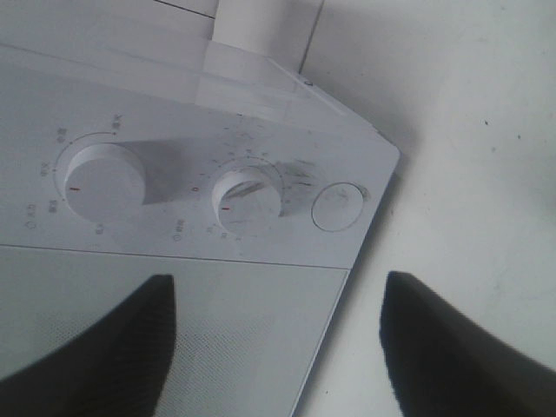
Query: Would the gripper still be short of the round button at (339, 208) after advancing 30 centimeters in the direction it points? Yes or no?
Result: no
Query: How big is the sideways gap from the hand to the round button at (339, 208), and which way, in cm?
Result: right 4.2
